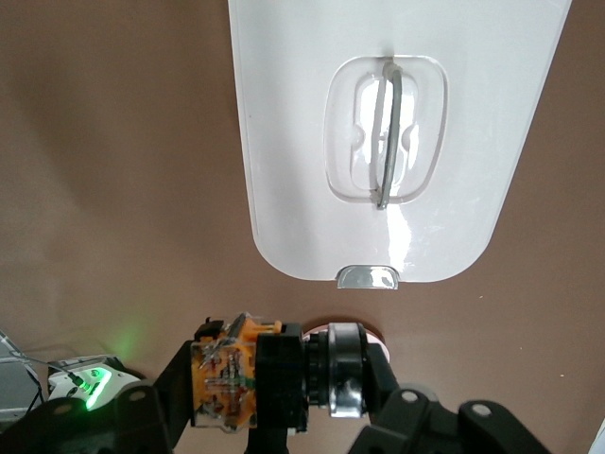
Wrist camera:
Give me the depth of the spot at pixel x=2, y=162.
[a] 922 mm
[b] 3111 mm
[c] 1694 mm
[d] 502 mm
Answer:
d
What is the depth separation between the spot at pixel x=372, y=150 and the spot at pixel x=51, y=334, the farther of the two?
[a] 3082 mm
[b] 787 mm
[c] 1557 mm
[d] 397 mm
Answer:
d
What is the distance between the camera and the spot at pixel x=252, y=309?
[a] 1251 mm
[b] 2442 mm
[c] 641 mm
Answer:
c
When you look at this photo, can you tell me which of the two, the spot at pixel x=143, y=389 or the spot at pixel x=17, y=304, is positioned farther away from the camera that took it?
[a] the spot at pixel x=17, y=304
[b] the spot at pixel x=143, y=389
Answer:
a
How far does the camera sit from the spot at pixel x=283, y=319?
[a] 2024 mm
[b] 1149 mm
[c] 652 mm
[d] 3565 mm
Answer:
c
